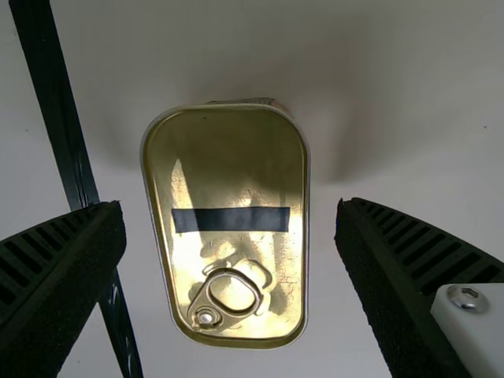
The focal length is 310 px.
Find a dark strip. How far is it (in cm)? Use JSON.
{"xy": [256, 218], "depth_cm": 11.2}
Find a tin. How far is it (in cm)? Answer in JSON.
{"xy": [226, 163], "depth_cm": 10.5}
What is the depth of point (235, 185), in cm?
10.8
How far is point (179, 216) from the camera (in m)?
0.115
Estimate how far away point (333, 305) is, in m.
0.181
